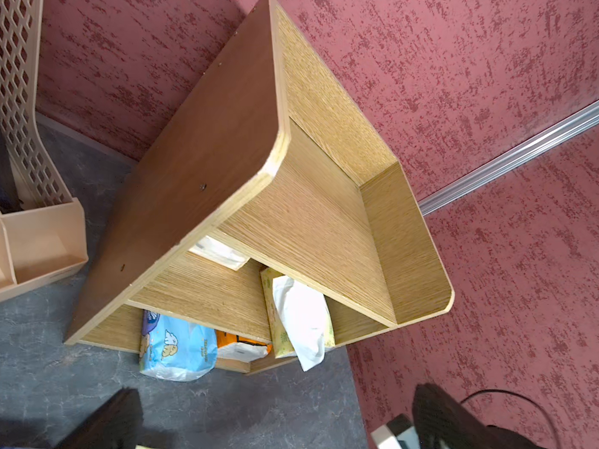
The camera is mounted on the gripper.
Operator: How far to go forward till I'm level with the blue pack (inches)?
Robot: 9.8 inches
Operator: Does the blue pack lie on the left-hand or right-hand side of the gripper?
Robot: left
